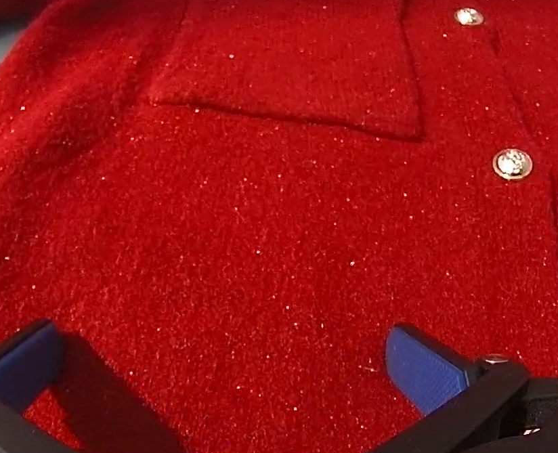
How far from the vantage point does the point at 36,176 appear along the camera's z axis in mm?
163

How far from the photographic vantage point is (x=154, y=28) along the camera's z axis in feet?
0.73

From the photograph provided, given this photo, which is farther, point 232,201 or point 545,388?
point 232,201

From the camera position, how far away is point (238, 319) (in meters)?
0.15

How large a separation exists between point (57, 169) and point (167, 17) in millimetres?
106

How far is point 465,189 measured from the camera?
0.630ft

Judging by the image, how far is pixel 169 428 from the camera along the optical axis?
13.4cm

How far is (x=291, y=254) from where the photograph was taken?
0.555 feet

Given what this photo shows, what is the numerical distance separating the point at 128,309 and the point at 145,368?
0.065 ft

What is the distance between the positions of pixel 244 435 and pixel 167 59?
0.16 metres

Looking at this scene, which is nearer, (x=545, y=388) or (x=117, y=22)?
(x=545, y=388)

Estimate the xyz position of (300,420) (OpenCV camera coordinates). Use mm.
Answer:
(7, 56, 140)

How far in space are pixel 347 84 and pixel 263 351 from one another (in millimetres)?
123

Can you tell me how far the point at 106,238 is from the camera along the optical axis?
0.16m

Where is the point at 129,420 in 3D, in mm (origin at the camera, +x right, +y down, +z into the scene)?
(-41, 56, 133)

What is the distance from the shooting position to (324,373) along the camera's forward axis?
148mm

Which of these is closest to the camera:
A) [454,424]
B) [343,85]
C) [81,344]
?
[454,424]

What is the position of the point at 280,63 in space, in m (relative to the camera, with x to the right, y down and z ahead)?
(0.002, -0.072, 0.218)

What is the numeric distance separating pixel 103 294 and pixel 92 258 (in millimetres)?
13

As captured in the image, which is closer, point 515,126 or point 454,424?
point 454,424

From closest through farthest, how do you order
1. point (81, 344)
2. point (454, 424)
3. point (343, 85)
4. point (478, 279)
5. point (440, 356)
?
point (454, 424) < point (440, 356) < point (81, 344) < point (478, 279) < point (343, 85)

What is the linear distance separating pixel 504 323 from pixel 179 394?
4.29 inches

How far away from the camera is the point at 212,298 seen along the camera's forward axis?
15.7cm
